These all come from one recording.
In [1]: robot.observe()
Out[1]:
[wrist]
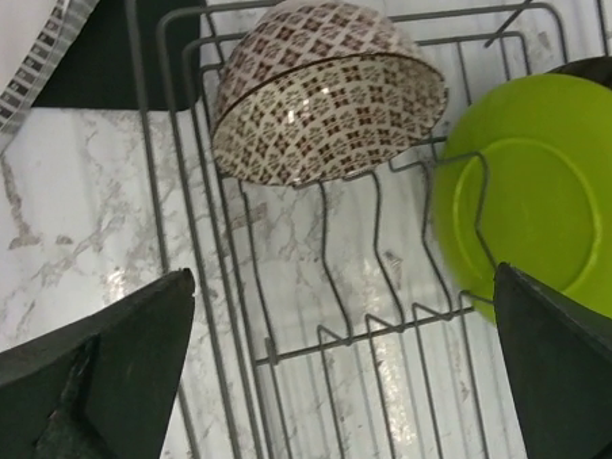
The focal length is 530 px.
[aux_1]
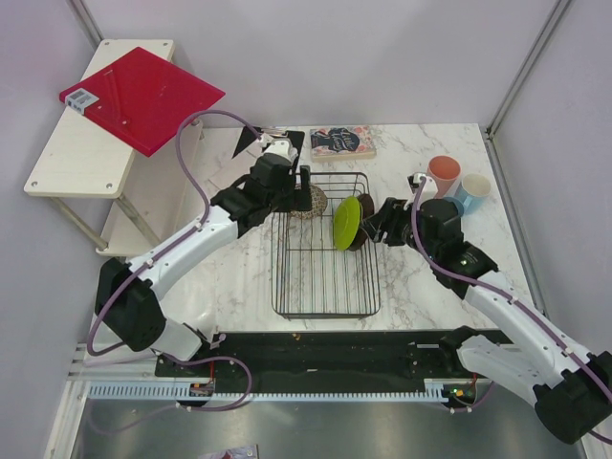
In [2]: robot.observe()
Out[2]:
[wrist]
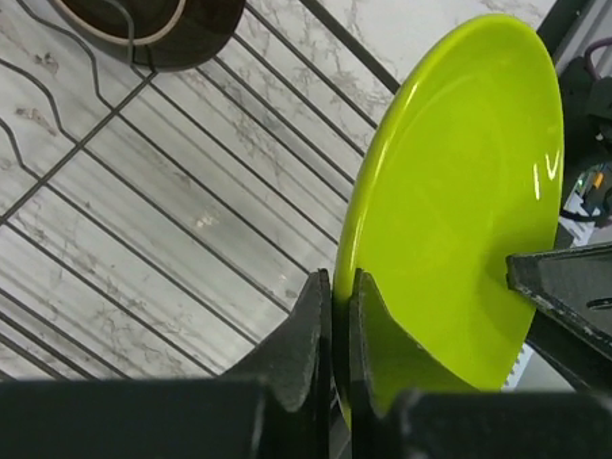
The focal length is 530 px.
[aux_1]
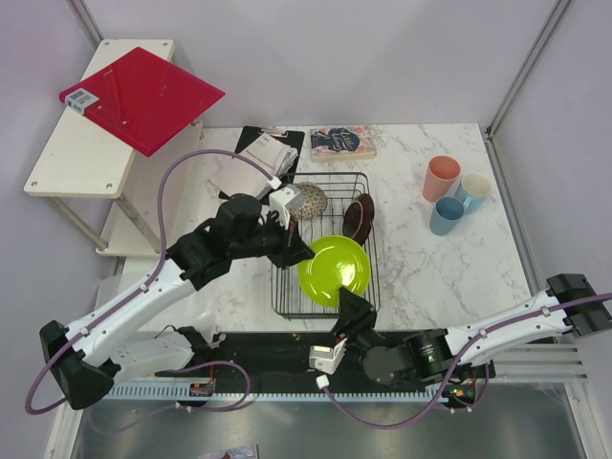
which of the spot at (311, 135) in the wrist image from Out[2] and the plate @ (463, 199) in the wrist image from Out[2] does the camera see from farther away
spot at (311, 135) in the wrist image from Out[2]
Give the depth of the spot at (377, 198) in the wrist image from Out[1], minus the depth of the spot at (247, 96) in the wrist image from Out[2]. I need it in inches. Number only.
-2.2
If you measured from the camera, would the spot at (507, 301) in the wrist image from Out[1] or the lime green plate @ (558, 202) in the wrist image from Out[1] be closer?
spot at (507, 301) in the wrist image from Out[1]
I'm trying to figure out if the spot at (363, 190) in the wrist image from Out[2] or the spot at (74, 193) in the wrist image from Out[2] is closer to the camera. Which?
spot at (363, 190) in the wrist image from Out[2]
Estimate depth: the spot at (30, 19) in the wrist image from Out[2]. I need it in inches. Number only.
13.8
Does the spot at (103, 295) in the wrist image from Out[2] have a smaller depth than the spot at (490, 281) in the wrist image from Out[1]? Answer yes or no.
no
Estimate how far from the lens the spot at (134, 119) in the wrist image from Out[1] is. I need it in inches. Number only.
12.6
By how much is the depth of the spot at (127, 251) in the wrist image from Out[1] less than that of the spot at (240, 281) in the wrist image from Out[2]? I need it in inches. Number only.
2.2
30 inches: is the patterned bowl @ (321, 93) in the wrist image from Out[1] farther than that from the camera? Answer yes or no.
no
